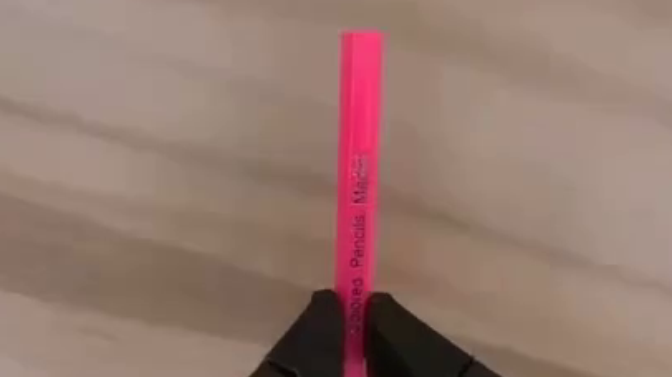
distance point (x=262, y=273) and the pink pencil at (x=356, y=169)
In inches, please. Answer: 1.8 inches
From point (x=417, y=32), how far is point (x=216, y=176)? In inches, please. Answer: 2.3 inches
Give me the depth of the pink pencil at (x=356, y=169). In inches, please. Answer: 4.1 inches
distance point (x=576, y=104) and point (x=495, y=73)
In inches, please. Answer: 0.8 inches
